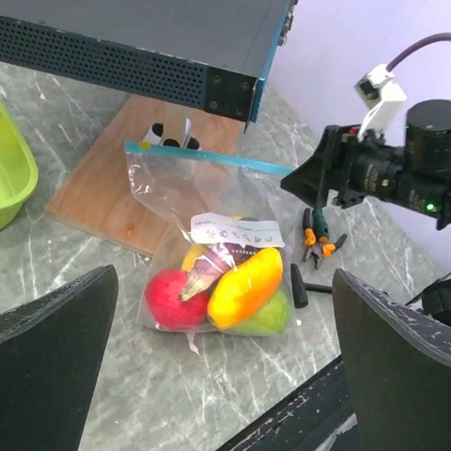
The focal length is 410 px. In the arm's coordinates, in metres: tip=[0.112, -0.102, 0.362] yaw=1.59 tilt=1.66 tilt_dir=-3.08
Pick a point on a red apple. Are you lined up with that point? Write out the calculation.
Red apple: pixel (179, 317)
Where the gripper would land if lowered straight down: below the image
Offset right in the image ~ 0.059 m
Offset up in the image ~ 0.157 m
Image right, in the arm's axes = (cos(yaw), sin(yaw)) = (cos(1.59), sin(1.59)) = (-0.019, 1.000)
Image up, in the arm's axes = (-sin(yaw), cos(yaw)) = (-1.000, -0.019)
Move = offset right * image right + offset up * image up = 0.059 * (-0.019, 1.000) + 0.157 * (-1.000, -0.019) = (-0.158, 0.056) m
Goal = tip + move = (0.112, -0.102) + (-0.158, 0.056) = (-0.046, -0.046) m
Distance to move = sqrt((-0.158)**2 + 0.056**2) = 0.168 m
Lined up (within 0.02 m)? 0.168 >= 0.02, so no
